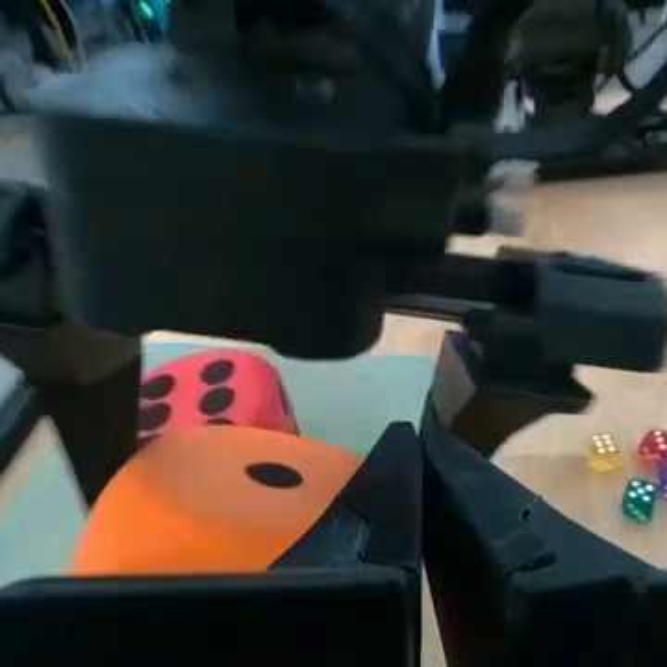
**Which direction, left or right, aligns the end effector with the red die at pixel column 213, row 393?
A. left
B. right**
A

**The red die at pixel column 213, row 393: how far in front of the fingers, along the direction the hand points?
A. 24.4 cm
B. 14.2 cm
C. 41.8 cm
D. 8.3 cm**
B

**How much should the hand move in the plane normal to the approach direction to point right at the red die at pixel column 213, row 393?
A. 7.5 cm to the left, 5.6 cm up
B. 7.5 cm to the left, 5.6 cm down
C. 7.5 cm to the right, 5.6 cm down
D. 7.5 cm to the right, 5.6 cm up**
B

